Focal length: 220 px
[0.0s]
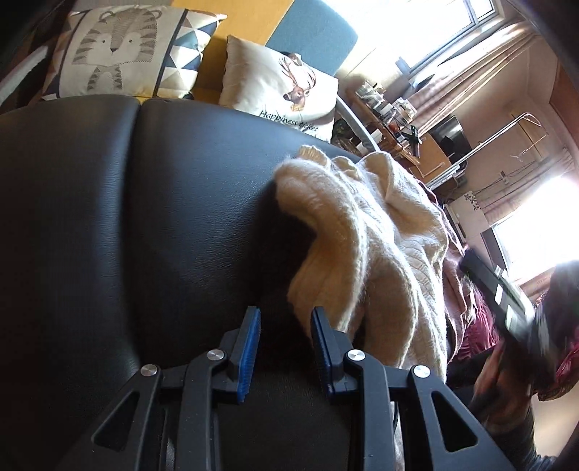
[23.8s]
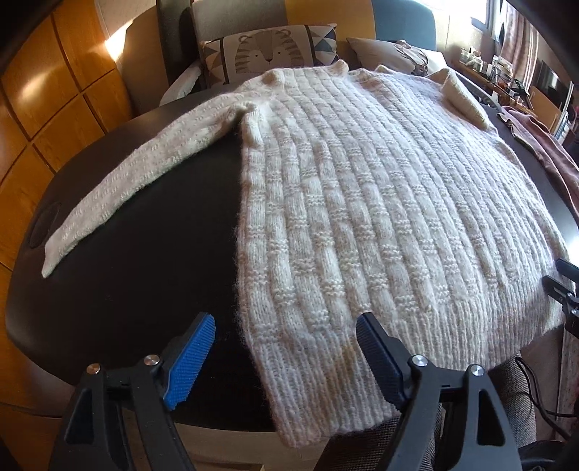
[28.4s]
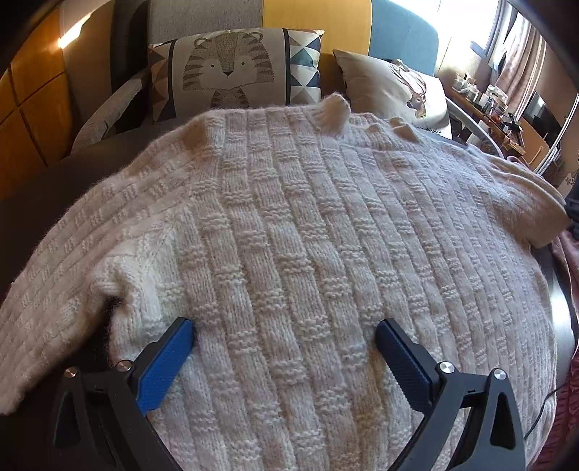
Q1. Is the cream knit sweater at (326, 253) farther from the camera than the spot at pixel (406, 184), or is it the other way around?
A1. The spot at pixel (406, 184)

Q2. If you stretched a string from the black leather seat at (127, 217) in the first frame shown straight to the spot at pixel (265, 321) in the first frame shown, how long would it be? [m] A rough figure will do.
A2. 0.14 m

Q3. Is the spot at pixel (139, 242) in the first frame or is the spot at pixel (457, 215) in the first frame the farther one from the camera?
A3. The spot at pixel (457, 215) in the first frame

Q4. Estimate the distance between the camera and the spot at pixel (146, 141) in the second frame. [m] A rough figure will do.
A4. 0.30 m

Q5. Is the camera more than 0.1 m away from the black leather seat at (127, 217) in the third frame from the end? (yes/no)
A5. Yes

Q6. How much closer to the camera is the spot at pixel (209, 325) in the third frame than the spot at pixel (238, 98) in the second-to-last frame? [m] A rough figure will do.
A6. 0.18 m

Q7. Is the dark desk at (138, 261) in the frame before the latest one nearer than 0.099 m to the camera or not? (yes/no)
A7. No

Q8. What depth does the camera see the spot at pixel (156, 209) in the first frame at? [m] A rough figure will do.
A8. 0.16 m

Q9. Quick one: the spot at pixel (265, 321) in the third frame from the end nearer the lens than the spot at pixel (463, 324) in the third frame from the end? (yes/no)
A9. Yes

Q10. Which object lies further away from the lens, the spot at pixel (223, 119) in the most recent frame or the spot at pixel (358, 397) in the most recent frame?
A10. The spot at pixel (223, 119) in the most recent frame

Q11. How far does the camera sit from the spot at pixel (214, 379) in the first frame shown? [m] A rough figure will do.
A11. 0.07 m

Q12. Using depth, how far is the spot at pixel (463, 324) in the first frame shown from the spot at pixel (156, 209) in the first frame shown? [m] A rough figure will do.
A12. 0.70 m

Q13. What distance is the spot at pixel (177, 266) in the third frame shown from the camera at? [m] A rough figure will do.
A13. 0.11 m

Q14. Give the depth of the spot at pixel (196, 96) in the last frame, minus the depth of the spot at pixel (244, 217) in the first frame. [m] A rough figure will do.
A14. 0.25 m

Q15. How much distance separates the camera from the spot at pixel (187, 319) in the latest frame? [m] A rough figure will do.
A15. 0.10 m

